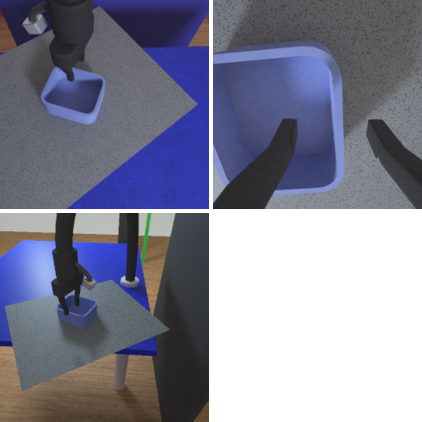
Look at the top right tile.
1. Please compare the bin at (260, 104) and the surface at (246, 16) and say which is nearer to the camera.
The surface at (246, 16)
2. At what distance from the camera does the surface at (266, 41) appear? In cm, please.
15.9 cm
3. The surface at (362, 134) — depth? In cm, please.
19.9 cm
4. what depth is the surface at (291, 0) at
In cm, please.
14.6 cm
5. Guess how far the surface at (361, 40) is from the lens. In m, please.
0.159 m
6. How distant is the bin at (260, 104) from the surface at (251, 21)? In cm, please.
7.8 cm
